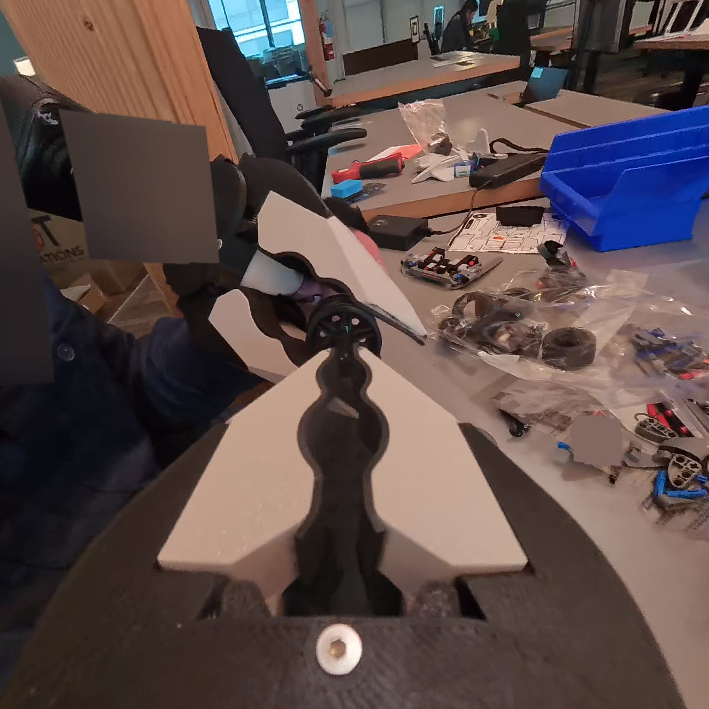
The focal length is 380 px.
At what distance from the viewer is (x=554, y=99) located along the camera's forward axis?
122.1 centimetres

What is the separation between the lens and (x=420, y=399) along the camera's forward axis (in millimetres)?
103

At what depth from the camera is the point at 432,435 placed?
9.0cm

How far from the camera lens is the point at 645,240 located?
0.517m

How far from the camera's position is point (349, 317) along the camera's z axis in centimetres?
15.3

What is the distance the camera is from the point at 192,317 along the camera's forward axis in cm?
20.2

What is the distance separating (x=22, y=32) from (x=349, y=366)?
66.0 centimetres

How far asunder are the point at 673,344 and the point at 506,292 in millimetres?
165

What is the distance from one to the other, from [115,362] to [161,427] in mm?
72

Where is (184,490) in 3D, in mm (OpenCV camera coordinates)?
(-35, 28, 73)

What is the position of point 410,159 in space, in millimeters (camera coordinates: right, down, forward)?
(131, -463, 964)

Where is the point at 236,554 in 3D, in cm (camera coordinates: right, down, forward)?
(-2.0, 3.4, 6.1)

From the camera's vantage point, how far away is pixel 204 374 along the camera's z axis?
0.321m

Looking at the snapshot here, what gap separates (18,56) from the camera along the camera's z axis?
8.190ft

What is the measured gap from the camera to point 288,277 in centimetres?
21.1
